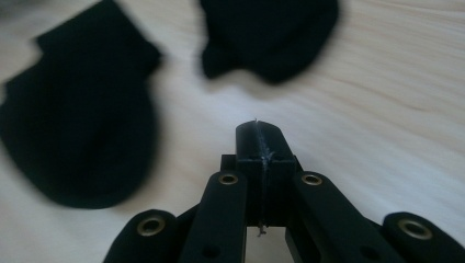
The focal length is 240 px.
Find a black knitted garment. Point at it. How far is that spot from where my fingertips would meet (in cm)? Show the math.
Where the fingertips would meet: pixel (251, 145), depth ≈ 11.2 cm
Black knitted garment: pixel (79, 123), depth ≈ 14.9 cm
Forward = object depth − fingertip depth = 14.9 − 11.2 = 3.7 cm
Right of the fingertips ≈ -10.5 cm
Down from the fingertips ≈ -1.2 cm
Straight-line distance = √(forward² + right² + down²) = √(3.7² + (-10.5)² + (-1.2)²) = 11.2 cm
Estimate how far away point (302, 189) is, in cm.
6.8
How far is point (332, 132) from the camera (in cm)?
13.4
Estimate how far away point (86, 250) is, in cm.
12.0
